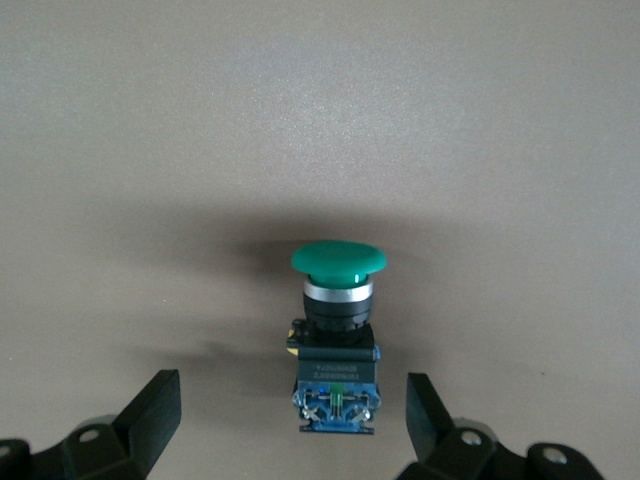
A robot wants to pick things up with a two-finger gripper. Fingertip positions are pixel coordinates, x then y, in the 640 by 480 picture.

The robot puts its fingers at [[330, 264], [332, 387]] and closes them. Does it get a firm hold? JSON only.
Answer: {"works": false, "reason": "too_narrow"}

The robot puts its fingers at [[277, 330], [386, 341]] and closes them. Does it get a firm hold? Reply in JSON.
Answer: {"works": true}

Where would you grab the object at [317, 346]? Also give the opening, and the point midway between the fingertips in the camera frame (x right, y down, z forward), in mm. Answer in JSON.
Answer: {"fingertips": [[266, 325], [396, 330]], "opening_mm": 59, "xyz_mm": [4, 39, 175]}

